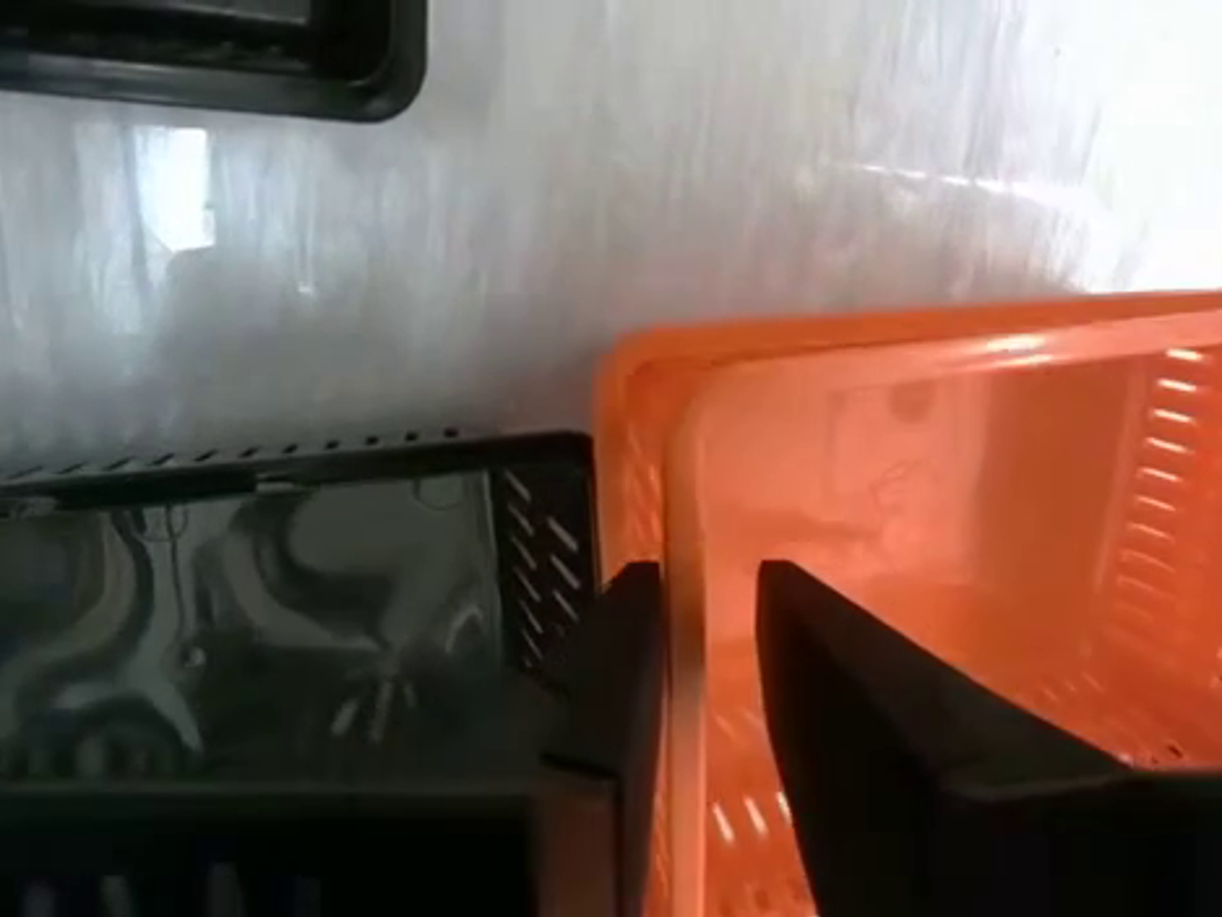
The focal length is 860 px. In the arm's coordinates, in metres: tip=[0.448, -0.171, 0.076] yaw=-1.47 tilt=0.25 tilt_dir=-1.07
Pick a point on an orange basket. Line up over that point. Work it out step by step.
Orange basket: pixel (1113, 483)
Where the gripper would land: (615, 464)
Gap right in the image ≈ 0.123 m
Gap up in the image ≈ -0.009 m
Image right, in the arm's axes = (cos(yaw), sin(yaw)) = (cos(-1.47), sin(-1.47)) = (0.101, -0.995)
Image up, in the arm's axes = (-sin(yaw), cos(yaw)) = (0.995, 0.101)
Move = gap right × image right + gap up × image up = 0.123 × (0.101, -0.995) + (-0.009) × (0.995, 0.101) = (0.003, -0.123) m
Target = tip + move = (0.448, -0.171) + (0.003, -0.123) = (0.451, -0.294) m
Length of the move = √(0.003² + (-0.123)²) = 0.123 m
Already lined up (within 0.02 m)? 0.123 ≥ 0.02, so no
